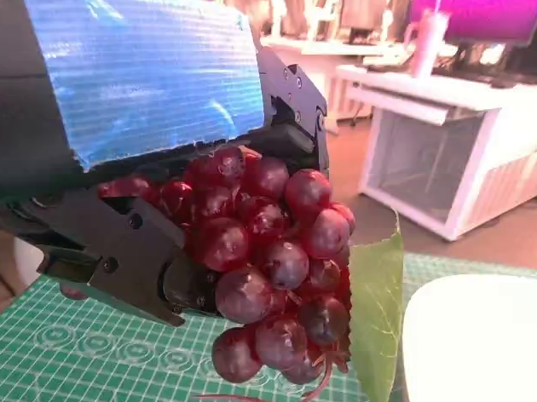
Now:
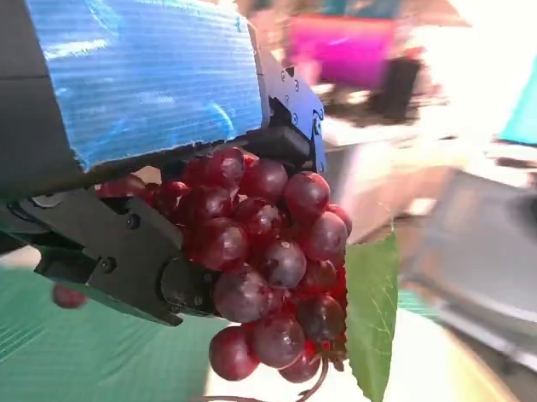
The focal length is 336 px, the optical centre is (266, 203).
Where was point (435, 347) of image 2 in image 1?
out of view
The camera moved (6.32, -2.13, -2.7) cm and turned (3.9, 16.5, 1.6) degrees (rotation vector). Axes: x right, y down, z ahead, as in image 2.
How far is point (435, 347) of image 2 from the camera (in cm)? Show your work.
Same point in image 1: out of view, so can't triangulate
Depth ≈ 33.5 cm
